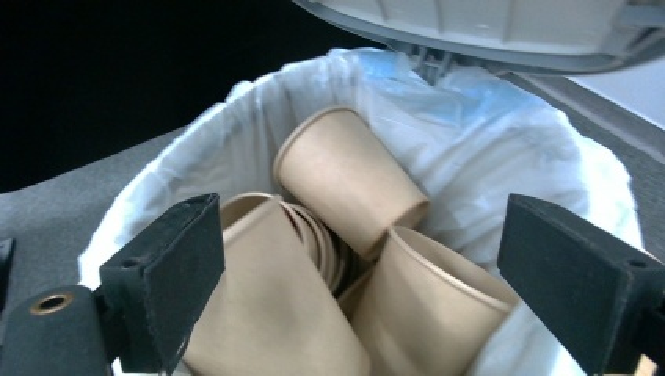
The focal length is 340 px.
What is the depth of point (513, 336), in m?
0.125
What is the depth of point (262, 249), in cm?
13.1
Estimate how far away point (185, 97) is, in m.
1.185
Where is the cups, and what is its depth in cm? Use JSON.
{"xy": [345, 176], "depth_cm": 19.9}
